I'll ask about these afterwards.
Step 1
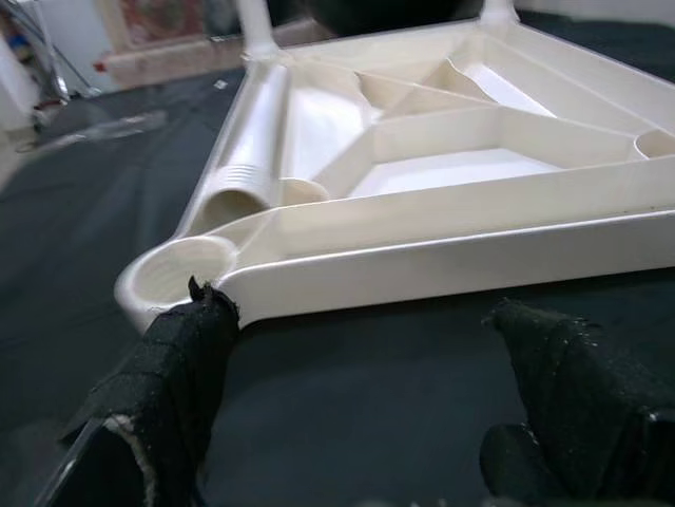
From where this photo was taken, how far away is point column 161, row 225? Close to 32.2 cm.
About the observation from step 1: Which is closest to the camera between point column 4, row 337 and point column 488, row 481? It's point column 488, row 481.
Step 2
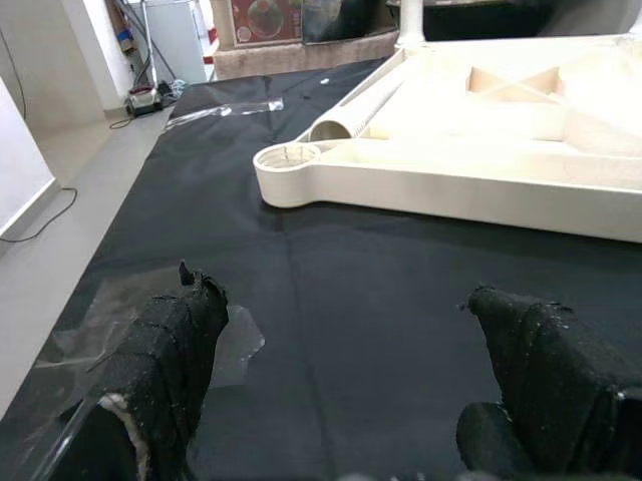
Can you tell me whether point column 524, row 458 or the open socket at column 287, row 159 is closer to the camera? Point column 524, row 458 sits closer.
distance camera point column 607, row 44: 47.0 cm, roughly.
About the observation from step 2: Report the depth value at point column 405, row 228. The depth is 29.7 cm.
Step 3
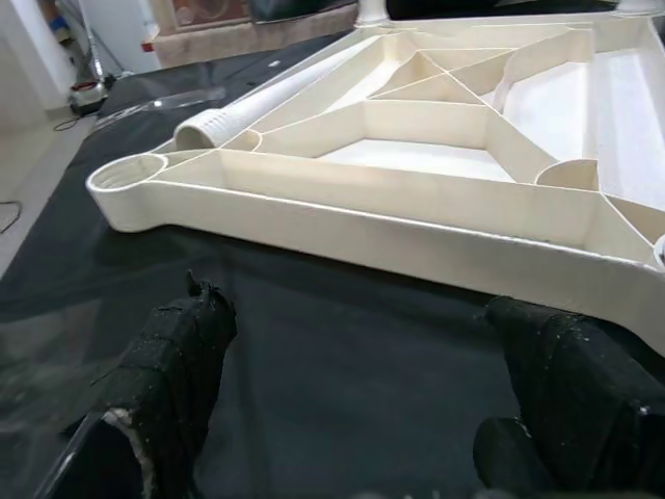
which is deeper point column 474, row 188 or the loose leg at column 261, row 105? The loose leg at column 261, row 105, by depth.
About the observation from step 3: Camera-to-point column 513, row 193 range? The depth is 19.1 cm.
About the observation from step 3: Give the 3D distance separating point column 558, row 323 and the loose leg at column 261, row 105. Estimated: 32.3 cm.
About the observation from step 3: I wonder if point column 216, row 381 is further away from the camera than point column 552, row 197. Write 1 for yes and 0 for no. 0
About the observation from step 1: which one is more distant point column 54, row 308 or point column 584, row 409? Point column 54, row 308, it's more distant.
